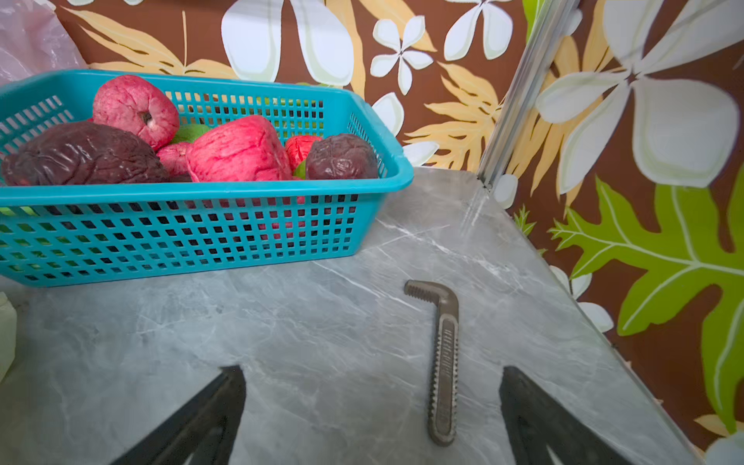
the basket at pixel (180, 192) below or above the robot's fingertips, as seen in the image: Above.
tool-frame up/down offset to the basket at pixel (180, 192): Up: 3.6 cm.
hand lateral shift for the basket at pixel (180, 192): Left: 11.8 cm.
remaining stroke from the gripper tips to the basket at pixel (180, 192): 9.1 cm.
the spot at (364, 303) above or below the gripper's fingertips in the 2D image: Above.
